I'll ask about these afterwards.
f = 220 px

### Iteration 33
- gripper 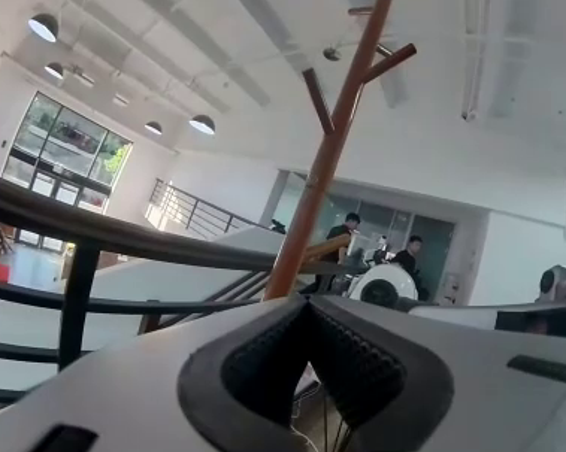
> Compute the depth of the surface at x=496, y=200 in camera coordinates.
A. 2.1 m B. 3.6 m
A.

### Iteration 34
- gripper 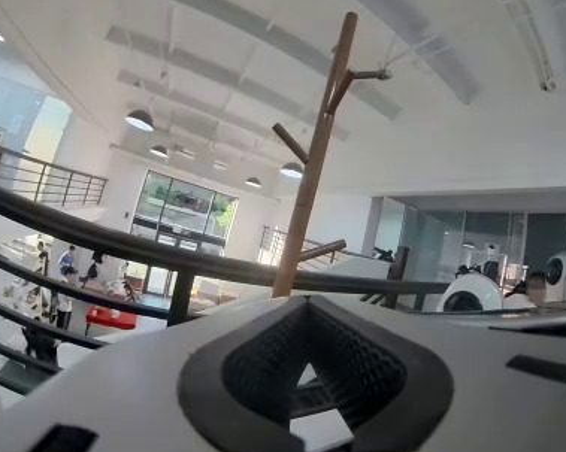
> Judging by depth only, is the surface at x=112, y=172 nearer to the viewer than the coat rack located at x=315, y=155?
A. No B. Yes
A.
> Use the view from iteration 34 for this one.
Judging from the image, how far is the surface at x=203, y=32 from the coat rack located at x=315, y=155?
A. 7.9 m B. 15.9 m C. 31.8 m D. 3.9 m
D.
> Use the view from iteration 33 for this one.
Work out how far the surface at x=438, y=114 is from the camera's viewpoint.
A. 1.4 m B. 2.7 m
B.
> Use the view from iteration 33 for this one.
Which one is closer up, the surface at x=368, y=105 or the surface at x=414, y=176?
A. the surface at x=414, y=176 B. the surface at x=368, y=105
A.
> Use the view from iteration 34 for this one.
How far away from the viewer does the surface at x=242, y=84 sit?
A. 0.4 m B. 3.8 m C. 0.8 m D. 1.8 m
B.
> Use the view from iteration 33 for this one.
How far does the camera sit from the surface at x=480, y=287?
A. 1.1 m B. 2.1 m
B.
